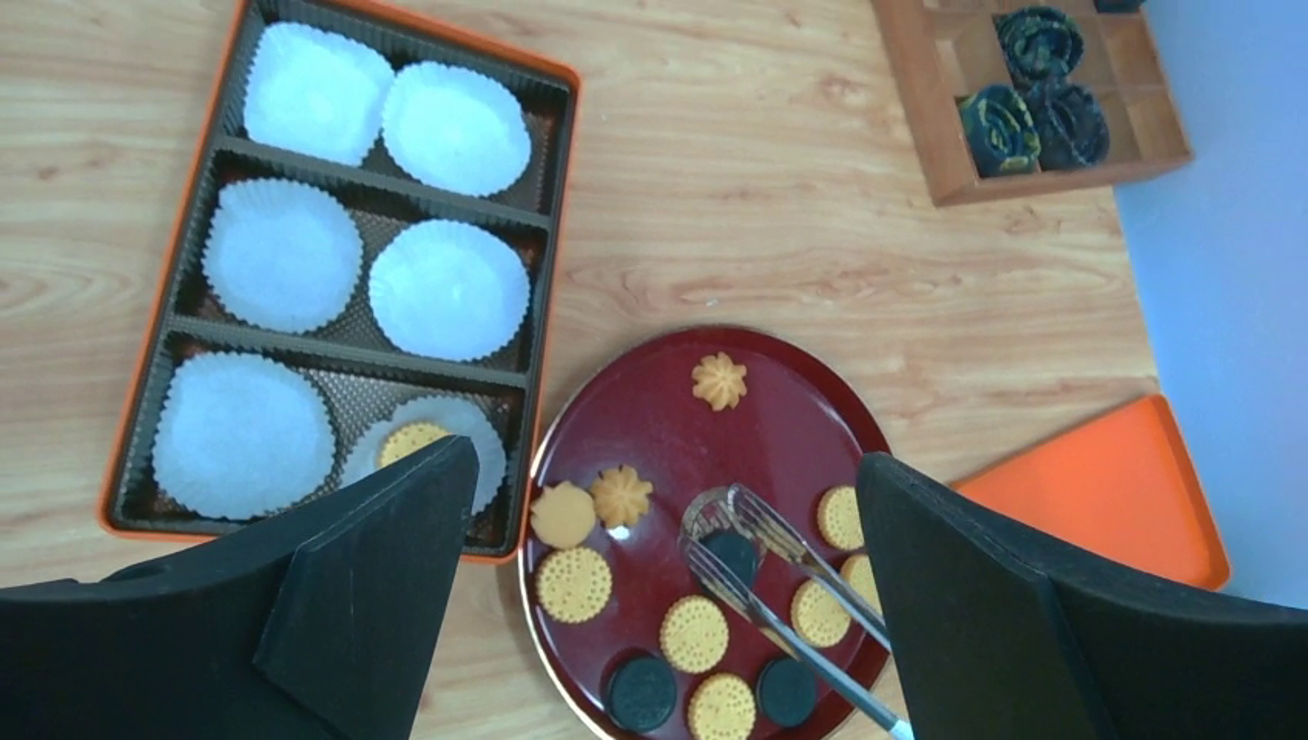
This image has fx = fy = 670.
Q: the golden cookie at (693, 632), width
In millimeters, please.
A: 48 millimeters
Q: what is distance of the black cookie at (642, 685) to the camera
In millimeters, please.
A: 423 millimeters
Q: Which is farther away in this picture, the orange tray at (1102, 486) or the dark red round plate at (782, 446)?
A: The orange tray
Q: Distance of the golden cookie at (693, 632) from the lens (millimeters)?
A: 444 millimeters
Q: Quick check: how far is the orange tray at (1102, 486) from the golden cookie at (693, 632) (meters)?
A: 0.452 meters
